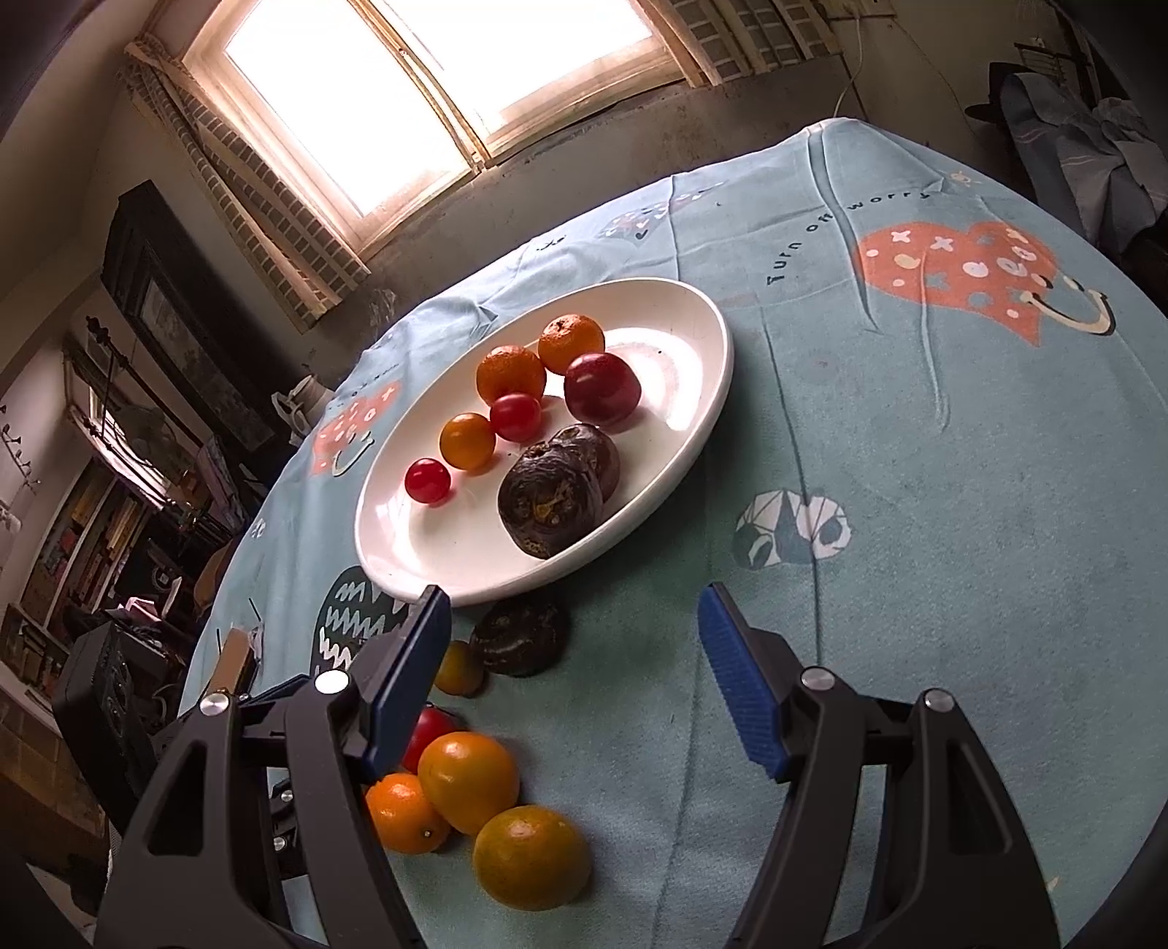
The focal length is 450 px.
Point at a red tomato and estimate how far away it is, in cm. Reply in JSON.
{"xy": [517, 417], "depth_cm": 26.2}
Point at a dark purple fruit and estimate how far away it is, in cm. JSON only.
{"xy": [520, 637], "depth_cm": 17.0}
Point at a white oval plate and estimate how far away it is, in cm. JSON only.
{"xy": [663, 328], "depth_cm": 27.3}
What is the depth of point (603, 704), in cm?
15.1
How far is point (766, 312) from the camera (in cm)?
22.8
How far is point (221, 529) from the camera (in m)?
2.177
